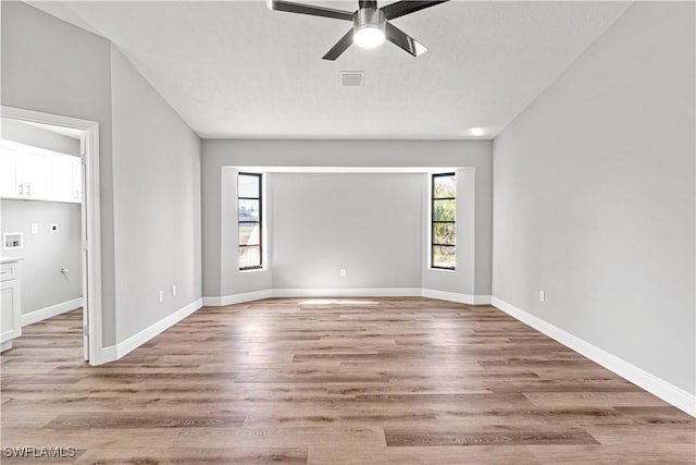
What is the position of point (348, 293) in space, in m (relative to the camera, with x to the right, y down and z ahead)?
(0.01, 1.08, 6.44)

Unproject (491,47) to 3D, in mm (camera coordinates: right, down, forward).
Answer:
(1301, -1682, 3305)

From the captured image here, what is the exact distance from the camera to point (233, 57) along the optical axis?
3.41 meters

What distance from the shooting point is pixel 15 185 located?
4.14 meters

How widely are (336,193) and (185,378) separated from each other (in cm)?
409

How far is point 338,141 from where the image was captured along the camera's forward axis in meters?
5.68

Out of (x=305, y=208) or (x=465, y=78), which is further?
(x=305, y=208)

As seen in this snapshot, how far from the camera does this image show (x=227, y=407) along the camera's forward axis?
2.47 meters

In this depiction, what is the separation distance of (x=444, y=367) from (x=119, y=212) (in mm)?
3259

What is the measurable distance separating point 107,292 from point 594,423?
12.7 feet

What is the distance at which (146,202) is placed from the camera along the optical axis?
387 centimetres

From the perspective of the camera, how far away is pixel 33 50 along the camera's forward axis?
2.88 meters

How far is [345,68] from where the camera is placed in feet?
11.9

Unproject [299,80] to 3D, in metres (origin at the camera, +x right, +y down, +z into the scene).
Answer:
(-0.51, -1.60, 3.82)

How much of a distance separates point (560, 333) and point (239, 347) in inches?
132

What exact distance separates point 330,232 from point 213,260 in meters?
1.98

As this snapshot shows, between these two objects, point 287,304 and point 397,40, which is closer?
point 397,40

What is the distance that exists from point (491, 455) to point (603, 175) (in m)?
2.58

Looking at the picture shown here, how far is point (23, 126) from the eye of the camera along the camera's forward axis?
14.0 feet

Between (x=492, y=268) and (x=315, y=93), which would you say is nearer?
(x=315, y=93)

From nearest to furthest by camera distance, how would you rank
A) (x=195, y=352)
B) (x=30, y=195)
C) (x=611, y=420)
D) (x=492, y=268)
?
1. (x=611, y=420)
2. (x=195, y=352)
3. (x=30, y=195)
4. (x=492, y=268)

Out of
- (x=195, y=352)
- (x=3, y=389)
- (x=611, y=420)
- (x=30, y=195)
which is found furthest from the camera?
(x=30, y=195)

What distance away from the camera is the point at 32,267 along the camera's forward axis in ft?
15.2
